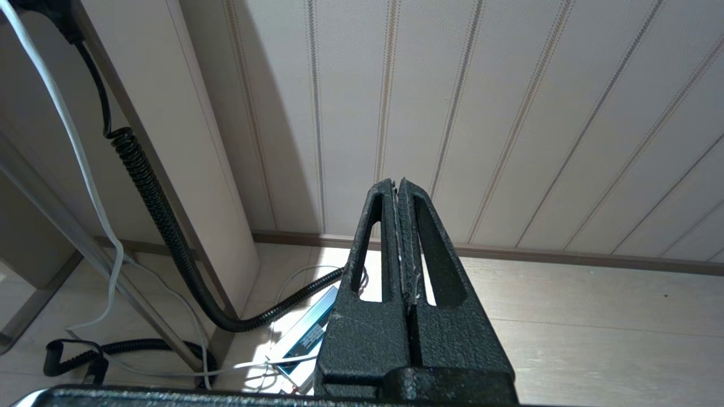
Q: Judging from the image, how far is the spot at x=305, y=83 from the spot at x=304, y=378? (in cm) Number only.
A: 55.2
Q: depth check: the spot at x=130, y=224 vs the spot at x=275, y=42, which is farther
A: spot at x=130, y=224
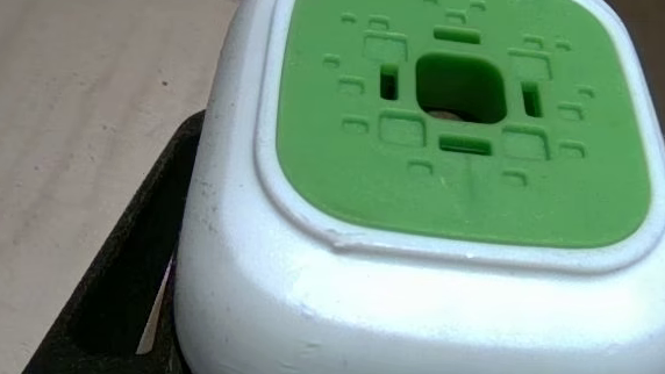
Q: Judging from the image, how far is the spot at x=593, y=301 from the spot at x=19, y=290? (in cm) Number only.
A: 11.6
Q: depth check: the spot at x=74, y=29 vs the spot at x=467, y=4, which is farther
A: spot at x=74, y=29
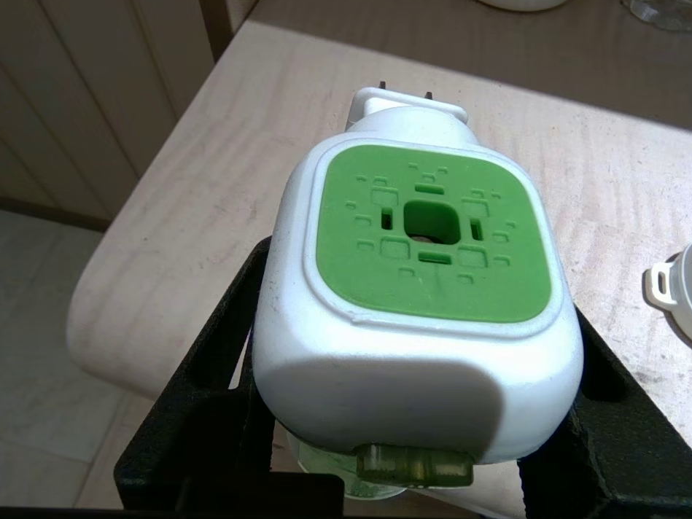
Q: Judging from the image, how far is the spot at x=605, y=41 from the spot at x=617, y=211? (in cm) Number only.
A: 12.2
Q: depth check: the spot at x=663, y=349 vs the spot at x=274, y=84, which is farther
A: spot at x=274, y=84
